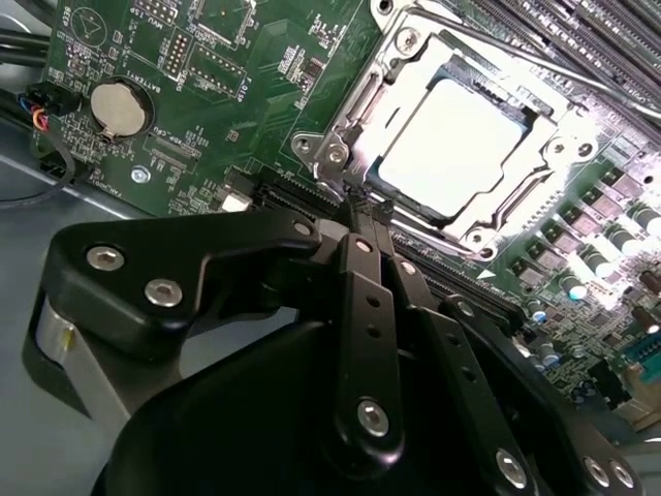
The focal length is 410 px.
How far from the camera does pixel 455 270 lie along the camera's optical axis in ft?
0.622

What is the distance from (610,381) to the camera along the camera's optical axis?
207 millimetres

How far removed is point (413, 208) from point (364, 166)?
2.8 cm

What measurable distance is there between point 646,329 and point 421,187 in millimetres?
132

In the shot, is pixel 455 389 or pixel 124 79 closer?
pixel 455 389

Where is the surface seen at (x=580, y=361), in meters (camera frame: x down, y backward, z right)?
(0.062, -0.217, 0.135)

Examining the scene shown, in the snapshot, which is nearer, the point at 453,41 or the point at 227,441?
the point at 227,441

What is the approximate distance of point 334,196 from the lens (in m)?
0.170

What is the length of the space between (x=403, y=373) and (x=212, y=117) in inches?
4.72

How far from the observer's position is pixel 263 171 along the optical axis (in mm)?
166

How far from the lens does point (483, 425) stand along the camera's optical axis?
0.071m

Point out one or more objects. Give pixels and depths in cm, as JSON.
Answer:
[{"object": "thin metal rod", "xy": [568, 72], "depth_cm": 14.2}, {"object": "silvery cpu cover", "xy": [351, 124], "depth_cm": 15.0}, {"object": "coin battery", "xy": [119, 109], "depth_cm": 15.0}]

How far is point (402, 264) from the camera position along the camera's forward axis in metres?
0.125

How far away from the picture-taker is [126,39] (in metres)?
0.144

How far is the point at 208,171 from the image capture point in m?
0.168

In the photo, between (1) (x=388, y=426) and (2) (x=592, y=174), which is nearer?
(1) (x=388, y=426)

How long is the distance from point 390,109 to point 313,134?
3.1cm

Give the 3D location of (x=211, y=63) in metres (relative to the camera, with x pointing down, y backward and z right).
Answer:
(-0.066, -0.147, -0.042)
